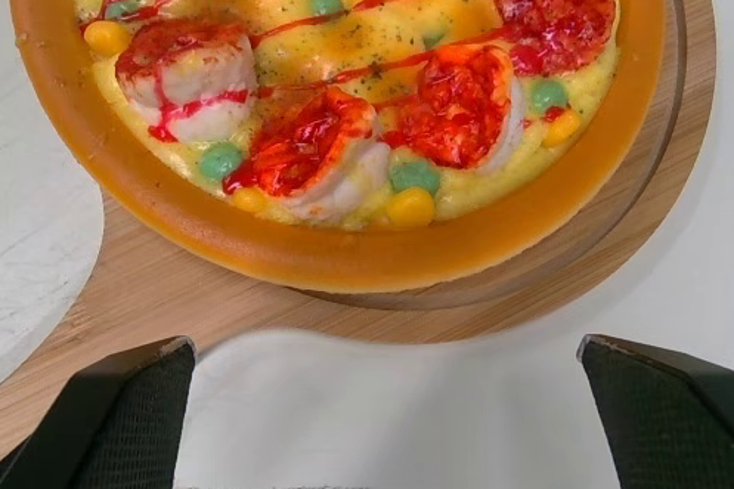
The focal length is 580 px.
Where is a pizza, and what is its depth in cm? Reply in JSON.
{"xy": [350, 86], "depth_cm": 14.2}
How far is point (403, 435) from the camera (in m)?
0.16
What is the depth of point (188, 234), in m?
0.13
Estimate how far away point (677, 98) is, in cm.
17.3
